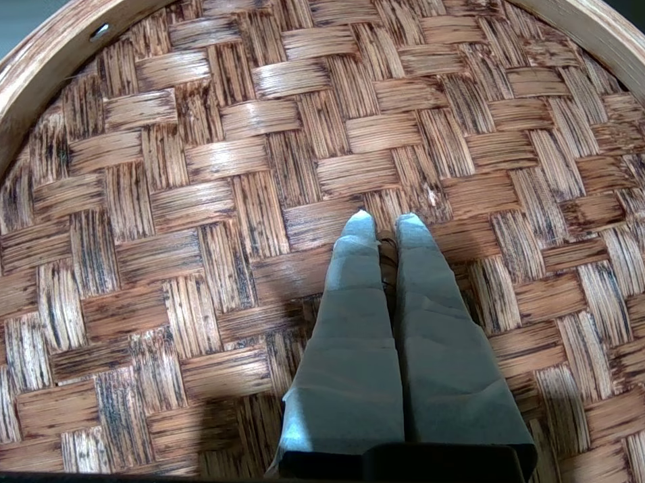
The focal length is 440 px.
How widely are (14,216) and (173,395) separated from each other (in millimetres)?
73

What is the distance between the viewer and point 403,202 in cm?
13.8

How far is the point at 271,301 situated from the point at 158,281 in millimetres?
33

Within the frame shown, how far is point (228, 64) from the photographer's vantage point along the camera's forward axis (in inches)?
5.67

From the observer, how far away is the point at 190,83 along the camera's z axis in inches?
5.61

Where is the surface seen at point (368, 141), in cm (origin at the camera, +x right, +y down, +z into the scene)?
(1.5, -3.2, 14.1)

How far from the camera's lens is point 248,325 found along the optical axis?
13.0cm

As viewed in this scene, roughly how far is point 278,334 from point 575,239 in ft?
0.327

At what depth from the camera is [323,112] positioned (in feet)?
0.466

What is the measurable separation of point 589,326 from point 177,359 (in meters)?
0.126

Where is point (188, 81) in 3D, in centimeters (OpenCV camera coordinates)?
(-4.3, -5.1, 14.3)

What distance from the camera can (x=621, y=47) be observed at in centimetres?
14.1

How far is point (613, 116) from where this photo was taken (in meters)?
0.145

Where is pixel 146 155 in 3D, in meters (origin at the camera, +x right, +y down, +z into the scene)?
(-0.054, -0.026, 0.137)

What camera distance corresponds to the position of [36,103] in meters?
0.138

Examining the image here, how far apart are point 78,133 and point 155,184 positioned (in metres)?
0.029

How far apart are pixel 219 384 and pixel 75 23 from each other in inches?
4.66

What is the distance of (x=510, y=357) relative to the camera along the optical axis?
5.11 inches
